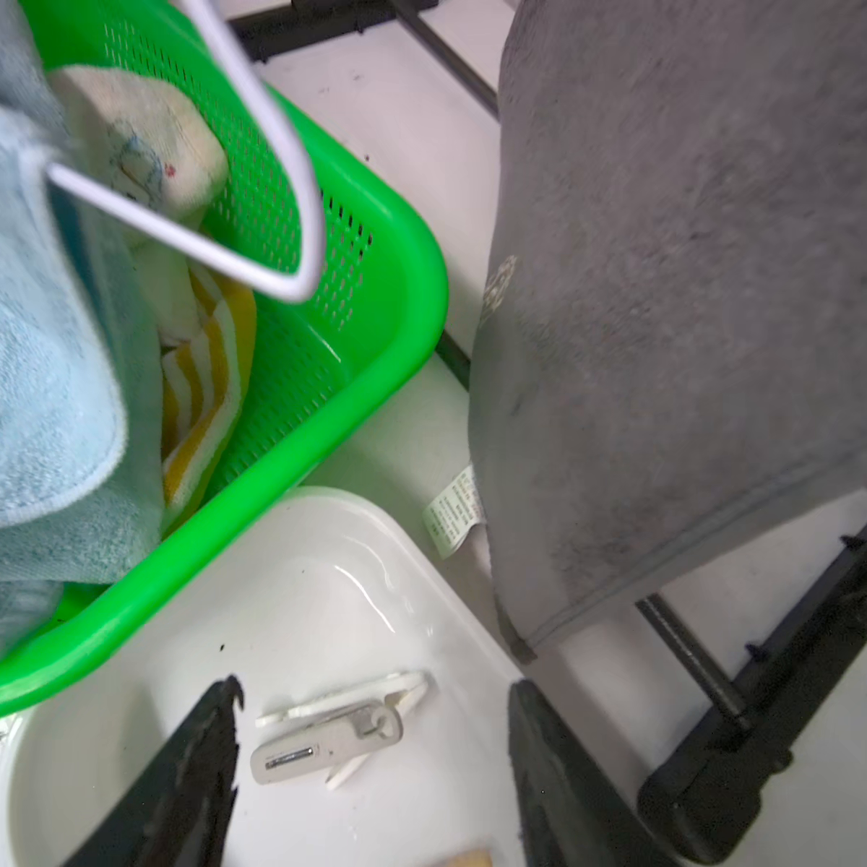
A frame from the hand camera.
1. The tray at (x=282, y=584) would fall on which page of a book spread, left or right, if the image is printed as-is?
left
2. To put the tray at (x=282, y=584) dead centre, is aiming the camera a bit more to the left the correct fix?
yes
